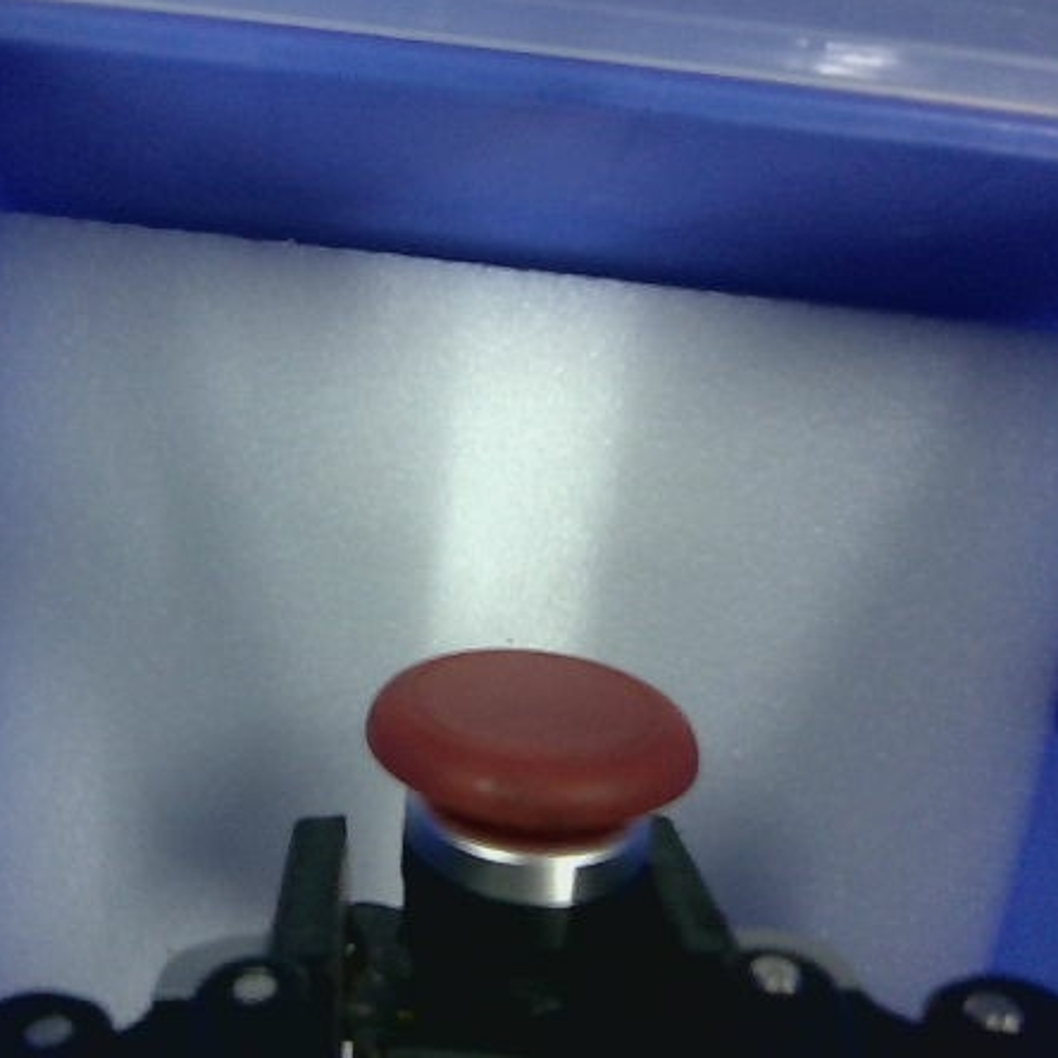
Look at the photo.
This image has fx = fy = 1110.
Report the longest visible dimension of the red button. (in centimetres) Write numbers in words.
four centimetres
